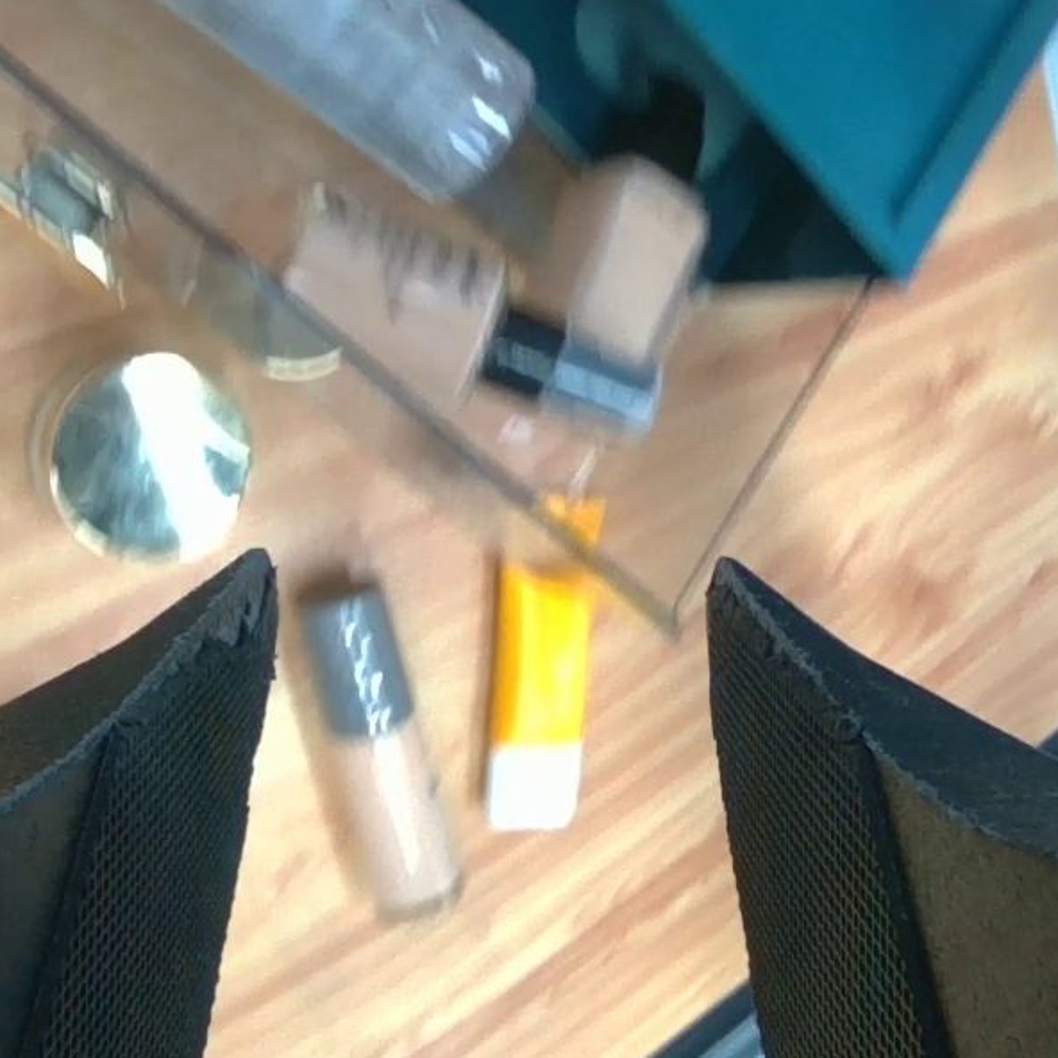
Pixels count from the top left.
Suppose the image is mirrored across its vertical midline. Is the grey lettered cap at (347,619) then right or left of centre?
Right
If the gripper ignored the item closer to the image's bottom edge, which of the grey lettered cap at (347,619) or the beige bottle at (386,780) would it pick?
The grey lettered cap
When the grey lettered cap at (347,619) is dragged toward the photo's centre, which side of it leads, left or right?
Right
